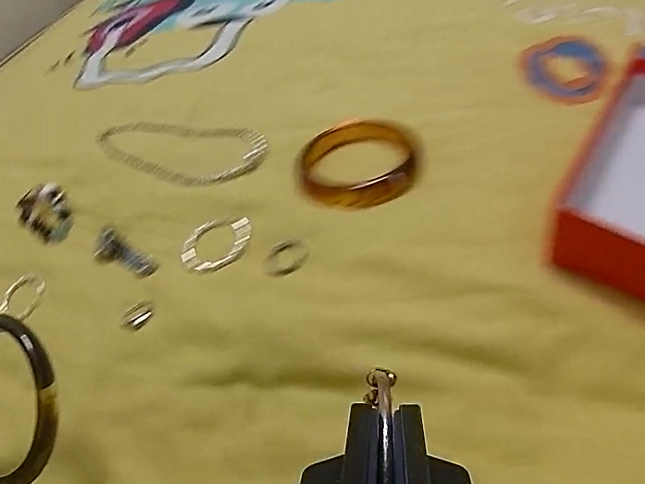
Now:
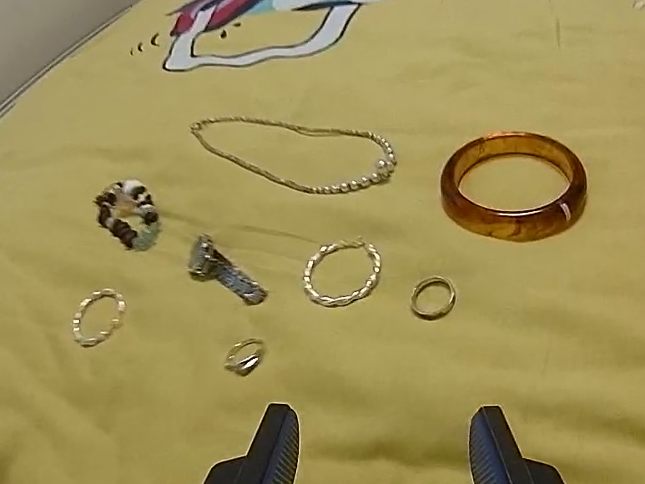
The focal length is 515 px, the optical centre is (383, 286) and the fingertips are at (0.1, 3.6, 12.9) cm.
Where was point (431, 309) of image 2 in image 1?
[282, 267]
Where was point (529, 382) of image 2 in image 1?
[358, 315]
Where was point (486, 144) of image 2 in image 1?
[338, 133]
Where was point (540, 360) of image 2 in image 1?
[368, 298]
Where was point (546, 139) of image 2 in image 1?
[388, 125]
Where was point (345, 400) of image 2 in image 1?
[212, 340]
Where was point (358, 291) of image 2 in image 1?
[225, 258]
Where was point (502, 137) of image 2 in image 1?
[352, 125]
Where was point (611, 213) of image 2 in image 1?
[444, 180]
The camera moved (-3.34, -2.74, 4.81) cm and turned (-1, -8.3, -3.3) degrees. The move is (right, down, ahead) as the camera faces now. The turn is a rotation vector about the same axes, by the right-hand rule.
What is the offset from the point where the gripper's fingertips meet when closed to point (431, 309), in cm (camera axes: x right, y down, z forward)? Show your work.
In image 1: (282, 267)
Lens distortion: small
Corrected for the turn = (282, 267) rotated by (1, 8.3, 3.3) degrees = (359, 255)
Disparity in x = 359 - 431 = -72 px
Pixels from centre = 359 - 383 = -24 px
Depth = (focal length · move right - pixels from centre · move ahead) / disparity = (515 · (-3.34) - (-24) · 4.81) / (-72) = (-1720.1 - (-115.44)) / (-72) = -1604.66 / (-72) = 22.3 cm
Right of the camera = (x - centre x) · depth / focal length = (431 - 383) · 22.3 / 515 = 2.1 cm
Down from the camera = (y - centre y) · depth / focal length = (309 - 286) · 22.3 / 515 = 1.0 cm
Offset = (right, down, depth) - fingertips = (2.1, 1.0, 22.3) - (0.1, 3.6, 12.9) = (2.0, -2.6, 9.4) cm
Between the fingers? no
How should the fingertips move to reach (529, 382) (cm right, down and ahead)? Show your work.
In image 1: (358, 315)
Lens distortion: small
Corrected for the turn = (358, 315) rotated by (1, 8.3, 3.3) degrees = (431, 307)
Disparity in x = 431 - 529 = -98 px
Pixels from centre = 431 - 383 = 48 px
Depth = (focal length · move right - pixels from centre · move ahead) / disparity = (515 · (-3.34) - 48 · 4.81) / (-98) = (-1720.1 - 230.88) / (-98) = -1950.98 / (-98) = 19.9 cm
Right of the camera ≈ 5.9 cm
Down from the camera ≈ 3.9 cm
Offset = (right, down, depth) - fingertips = (5.9, 3.9, 19.9) - (0.1, 3.6, 12.9) = (5.8, 0.3, 7.0) cm
Between the fingers? no
